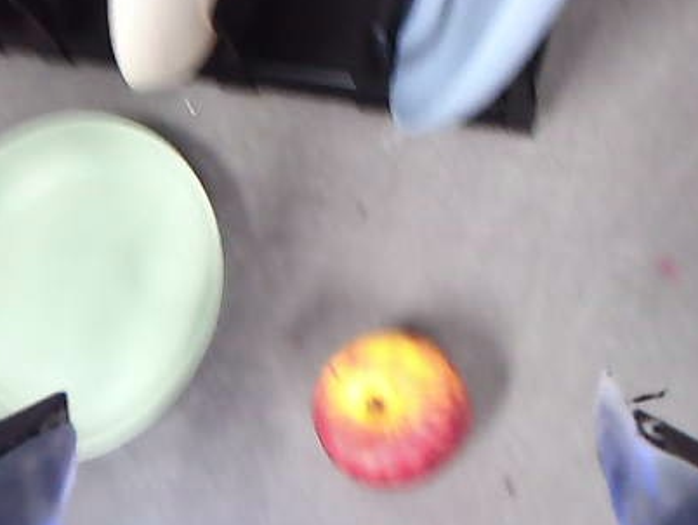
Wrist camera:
If you measured straight from the rack @ (296, 6) to the apple @ (393, 409) with a ruler, what would you get? Measure in m. Round it.
Answer: approx 0.25 m
Could you estimate how far the surface at (443, 348) is from the camera? Measure in m. Round it.
Answer: That's 0.41 m.
From the viewpoint of this shot, is the plate @ (65, 275) under 0.3 m away? True or false?
Answer: False.
What is the true 3D distance from the surface at (443, 348) to the plate @ (65, 275)? Measure in m. Round it.
Answer: I get 0.23 m.
Let me know the depth of the surface at (478, 21). Measure in m. Round it.
Answer: It's roughly 0.39 m from the lens.
In this picture, how far from the camera is the apple @ (393, 409)? Measure in m. Round it.
Answer: The camera is 0.34 m from the apple @ (393, 409).
Seen from the camera, which is farther off, the rack @ (296, 6) or the surface at (516, 458)?
Answer: The more distant is the rack @ (296, 6).
What's the camera depth reading for the surface at (450, 202)? Measure in m. Round it.
Answer: About 0.42 m from the camera.
